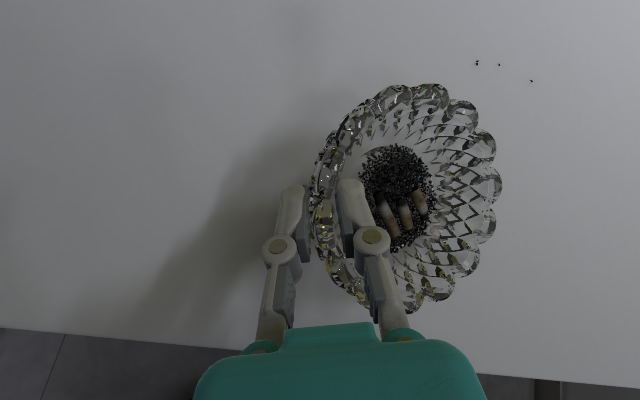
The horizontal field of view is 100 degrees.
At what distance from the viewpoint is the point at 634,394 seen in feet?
2.627

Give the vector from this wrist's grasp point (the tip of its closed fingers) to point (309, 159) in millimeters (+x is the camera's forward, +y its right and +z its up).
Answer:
(55, -8, 31)

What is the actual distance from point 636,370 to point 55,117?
42.5 centimetres

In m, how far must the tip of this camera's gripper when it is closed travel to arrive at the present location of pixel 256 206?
0.058

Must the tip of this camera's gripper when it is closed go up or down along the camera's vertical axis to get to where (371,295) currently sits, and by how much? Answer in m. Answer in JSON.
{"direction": "down", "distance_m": 0.024}

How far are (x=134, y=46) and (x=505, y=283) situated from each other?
289mm

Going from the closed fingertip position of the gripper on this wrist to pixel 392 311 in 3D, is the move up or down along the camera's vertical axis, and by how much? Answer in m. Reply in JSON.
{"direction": "down", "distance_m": 0.027}

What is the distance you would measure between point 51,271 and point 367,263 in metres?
0.158

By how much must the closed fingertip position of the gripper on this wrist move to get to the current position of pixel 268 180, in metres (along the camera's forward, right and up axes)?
(0.047, -0.034, 0.017)

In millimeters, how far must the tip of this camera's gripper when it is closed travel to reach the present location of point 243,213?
62

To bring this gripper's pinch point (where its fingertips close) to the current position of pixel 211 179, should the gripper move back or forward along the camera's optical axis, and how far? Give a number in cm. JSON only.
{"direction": "forward", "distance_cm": 3.9}

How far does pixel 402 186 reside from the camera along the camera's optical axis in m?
0.146

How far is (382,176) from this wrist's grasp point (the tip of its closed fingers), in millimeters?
41

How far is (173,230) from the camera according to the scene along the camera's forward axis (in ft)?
0.492

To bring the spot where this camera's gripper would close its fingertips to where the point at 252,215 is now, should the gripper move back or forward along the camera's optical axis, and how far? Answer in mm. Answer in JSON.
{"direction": "forward", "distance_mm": 41}

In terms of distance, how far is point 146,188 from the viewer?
151 millimetres

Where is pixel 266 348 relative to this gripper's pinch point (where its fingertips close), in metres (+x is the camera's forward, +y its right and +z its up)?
(-0.051, -0.015, -0.033)

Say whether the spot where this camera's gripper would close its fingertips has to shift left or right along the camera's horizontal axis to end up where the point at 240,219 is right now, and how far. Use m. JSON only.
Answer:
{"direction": "left", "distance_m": 0.049}

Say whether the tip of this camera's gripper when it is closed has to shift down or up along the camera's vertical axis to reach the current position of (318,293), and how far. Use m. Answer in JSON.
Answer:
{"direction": "down", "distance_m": 0.051}

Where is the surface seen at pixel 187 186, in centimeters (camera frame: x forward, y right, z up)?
(15.6, -7.7, 0.8)
